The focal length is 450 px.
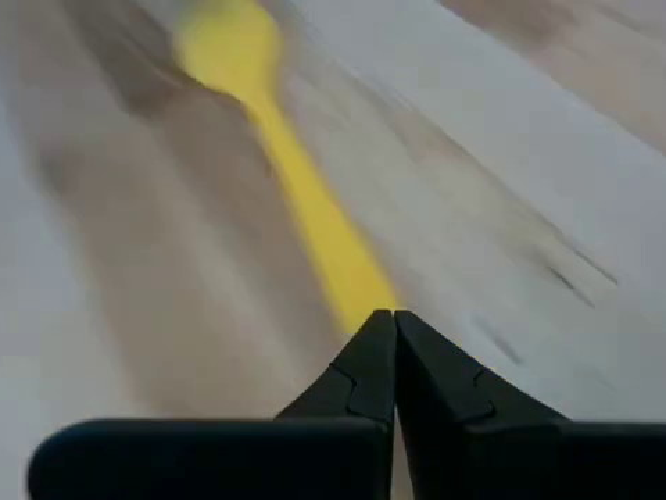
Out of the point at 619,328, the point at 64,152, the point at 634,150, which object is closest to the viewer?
the point at 619,328

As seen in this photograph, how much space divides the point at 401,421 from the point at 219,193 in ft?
0.36

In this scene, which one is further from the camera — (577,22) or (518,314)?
(577,22)

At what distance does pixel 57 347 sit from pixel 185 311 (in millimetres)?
45

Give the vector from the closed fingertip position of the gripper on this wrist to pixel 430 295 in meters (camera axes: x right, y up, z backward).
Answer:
(0.014, 0.006, -0.026)

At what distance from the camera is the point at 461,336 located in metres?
0.13

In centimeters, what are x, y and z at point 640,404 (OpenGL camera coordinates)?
(7.8, -3.9, -11.1)

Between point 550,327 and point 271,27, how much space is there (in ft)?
0.56

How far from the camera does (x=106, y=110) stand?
20.0 cm

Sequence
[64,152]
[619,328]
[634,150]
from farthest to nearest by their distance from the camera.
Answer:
[64,152], [634,150], [619,328]

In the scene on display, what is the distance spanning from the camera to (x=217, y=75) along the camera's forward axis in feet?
0.64

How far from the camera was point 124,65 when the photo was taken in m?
0.21

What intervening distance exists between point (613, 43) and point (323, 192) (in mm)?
121

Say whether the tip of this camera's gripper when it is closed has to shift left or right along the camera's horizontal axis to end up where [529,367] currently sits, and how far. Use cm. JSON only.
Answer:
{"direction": "right", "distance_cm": 3.8}

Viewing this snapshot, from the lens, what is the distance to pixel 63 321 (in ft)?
0.51

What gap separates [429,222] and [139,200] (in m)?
0.11

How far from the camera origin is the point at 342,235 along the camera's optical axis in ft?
0.49

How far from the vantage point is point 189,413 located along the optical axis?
0.437ft

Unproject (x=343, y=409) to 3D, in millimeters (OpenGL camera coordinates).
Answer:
(1, -21, -60)

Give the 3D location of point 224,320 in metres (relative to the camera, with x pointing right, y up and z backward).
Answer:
(-0.034, -0.022, -0.144)

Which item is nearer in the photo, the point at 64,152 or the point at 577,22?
the point at 577,22

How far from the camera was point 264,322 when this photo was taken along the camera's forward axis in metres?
0.14

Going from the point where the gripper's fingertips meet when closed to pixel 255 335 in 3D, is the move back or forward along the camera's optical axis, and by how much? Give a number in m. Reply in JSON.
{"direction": "forward", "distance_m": 0.032}

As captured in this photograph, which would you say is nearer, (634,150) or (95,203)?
(634,150)

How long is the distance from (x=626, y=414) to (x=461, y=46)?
5.53 inches

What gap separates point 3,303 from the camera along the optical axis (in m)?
0.16

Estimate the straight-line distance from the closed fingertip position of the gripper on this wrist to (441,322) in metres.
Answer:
0.03
